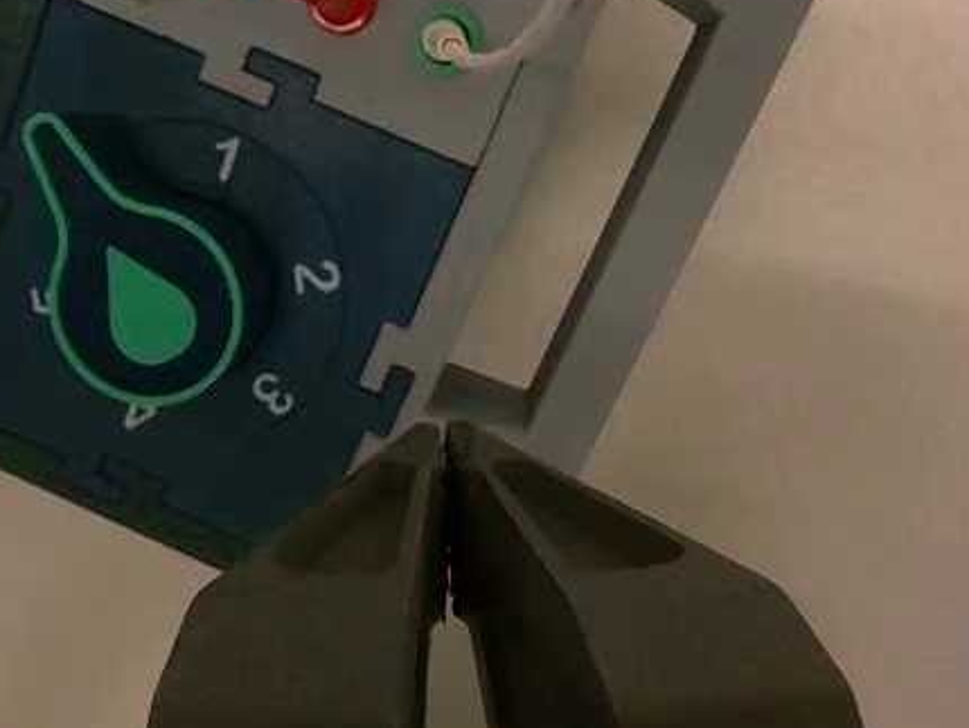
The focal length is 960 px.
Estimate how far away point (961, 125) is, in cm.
26.7
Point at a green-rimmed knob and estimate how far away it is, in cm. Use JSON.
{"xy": [154, 289], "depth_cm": 19.2}
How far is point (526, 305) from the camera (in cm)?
29.1
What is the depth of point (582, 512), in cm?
10.2
